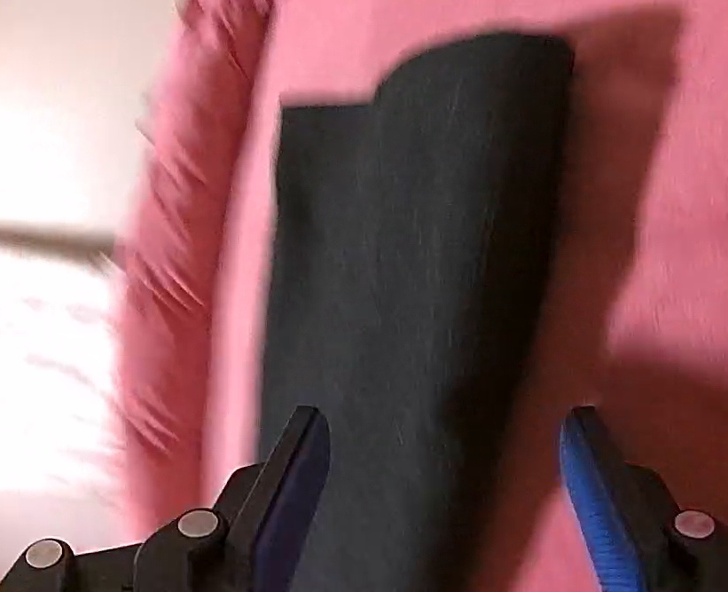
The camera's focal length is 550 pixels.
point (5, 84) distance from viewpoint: 91 inches
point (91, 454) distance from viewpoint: 111 inches
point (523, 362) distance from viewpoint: 5 inches
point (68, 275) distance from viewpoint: 98 inches
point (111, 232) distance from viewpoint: 107 inches
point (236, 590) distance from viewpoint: 3 inches
